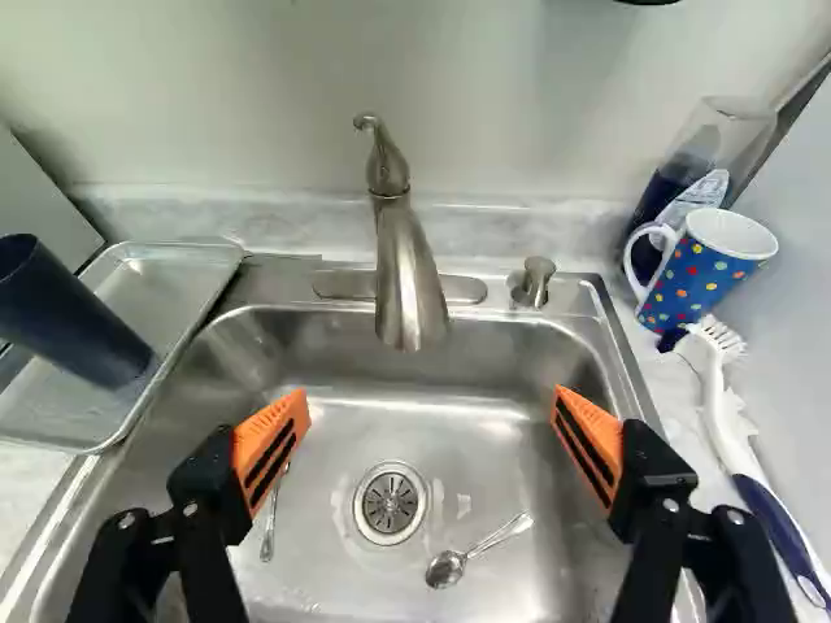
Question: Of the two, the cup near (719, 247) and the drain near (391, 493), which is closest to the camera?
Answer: cup

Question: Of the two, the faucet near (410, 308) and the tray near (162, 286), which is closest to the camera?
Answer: faucet

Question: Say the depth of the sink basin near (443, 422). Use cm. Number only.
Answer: 54.7

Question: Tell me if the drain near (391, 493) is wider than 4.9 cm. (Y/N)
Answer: Y.

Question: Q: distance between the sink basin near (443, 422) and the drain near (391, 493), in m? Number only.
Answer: 0.140

